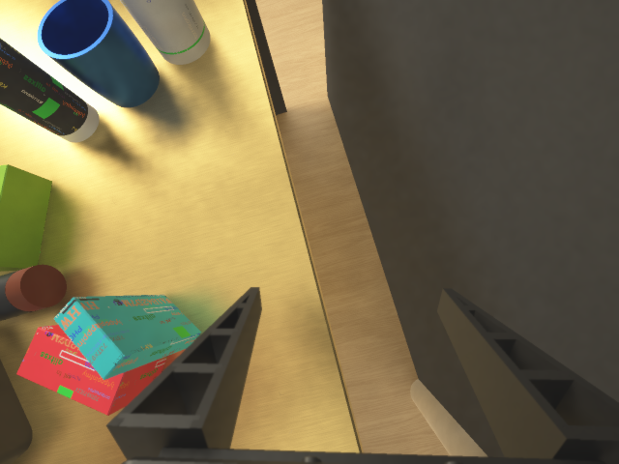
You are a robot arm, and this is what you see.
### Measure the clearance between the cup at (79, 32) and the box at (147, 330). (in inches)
Around 8.9 in

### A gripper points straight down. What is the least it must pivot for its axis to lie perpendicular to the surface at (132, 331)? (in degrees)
Around 90°

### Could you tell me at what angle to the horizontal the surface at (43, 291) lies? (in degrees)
Around 90°

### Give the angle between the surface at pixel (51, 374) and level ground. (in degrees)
Around 0°

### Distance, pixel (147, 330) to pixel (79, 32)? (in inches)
Around 13.1 in

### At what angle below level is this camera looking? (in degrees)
Around 76°

